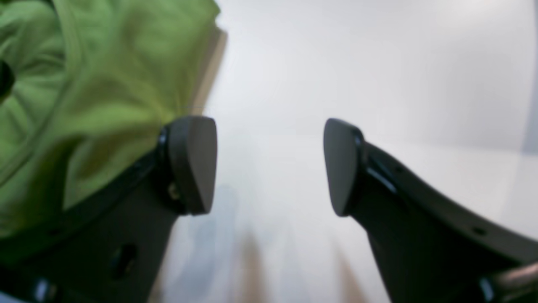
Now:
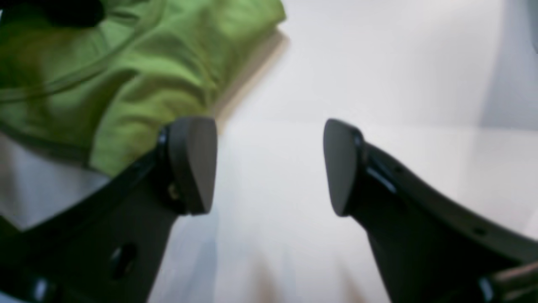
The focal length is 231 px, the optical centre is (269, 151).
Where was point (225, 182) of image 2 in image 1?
[227, 206]
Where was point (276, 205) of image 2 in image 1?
[282, 235]
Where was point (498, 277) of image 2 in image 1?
on the gripper
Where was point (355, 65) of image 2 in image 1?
[378, 78]
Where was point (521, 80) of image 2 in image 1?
out of view
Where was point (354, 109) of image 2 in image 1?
[375, 128]
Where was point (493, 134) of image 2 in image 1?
[533, 161]
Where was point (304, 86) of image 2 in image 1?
[319, 100]
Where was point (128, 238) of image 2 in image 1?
on the gripper
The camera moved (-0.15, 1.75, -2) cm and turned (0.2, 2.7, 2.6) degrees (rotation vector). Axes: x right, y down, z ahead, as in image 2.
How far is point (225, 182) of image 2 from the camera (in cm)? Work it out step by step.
In image 1: (227, 206)
Lens distortion: small
Without the rotation = (227, 206) rotated by (-0.2, -2.7, -2.6) degrees = (218, 209)
Shift in y = 209 − 182 = 27 px
Pixels from centre = 209 − 151 = 58 px
Depth = (focal length × move down − pixels from centre × move ahead) / shift = (231 × 1.75 − 58 × (-2)) / 27 = (404.25 − (-116)) / 27 = 520.25 / 27 = 19.3 cm
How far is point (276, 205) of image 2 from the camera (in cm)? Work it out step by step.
In image 1: (282, 235)
Lens distortion: small
Without the rotation = (282, 235) rotated by (-0.2, -2.7, -2.6) degrees = (275, 235)
Shift in y = 235 − 205 = 30 px
Pixels from centre = 235 − 151 = 84 px
Depth = (focal length × move down − pixels from centre × move ahead) / shift = (231 × 1.75 − 84 × (-2)) / 30 = (404.25 − (-168)) / 30 = 572.25 / 30 = 19.1 cm
